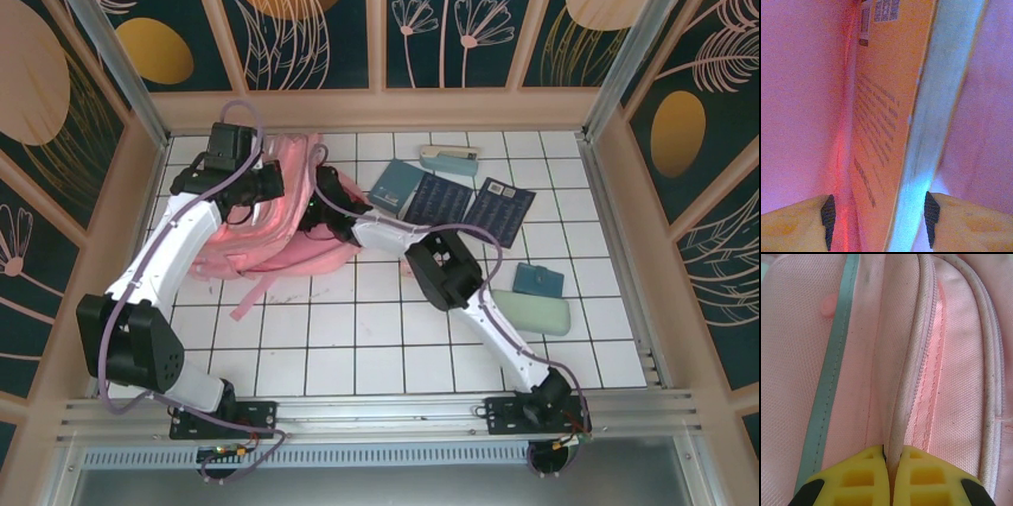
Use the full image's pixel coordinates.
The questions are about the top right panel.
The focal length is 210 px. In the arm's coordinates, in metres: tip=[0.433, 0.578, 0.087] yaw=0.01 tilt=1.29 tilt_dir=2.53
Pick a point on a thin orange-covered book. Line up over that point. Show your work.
Thin orange-covered book: pixel (891, 105)
Going straight down, the gripper lands at: (902, 202)
Offset right in the picture ≈ 0.000 m
Offset up in the picture ≈ 0.046 m
Picture right, in the arm's axes = (cos(yaw), sin(yaw)) = (cos(0.01), sin(0.01)) = (1.000, 0.010)
Picture up, in the arm's axes = (-sin(yaw), cos(yaw)) = (-0.010, 1.000)
Move = offset right × picture right + offset up × picture up = 0.000 × (1.000, 0.010) + 0.046 × (-0.010, 1.000) = (0.000, 0.046) m
New position = tip + move = (0.433, 0.578) + (0.000, 0.046) = (0.433, 0.624) m
Length of the move = √(0.000² + 0.046²) = 0.046 m
Lined up already (within 0.02 m)? 0.046 ≥ 0.02, so no
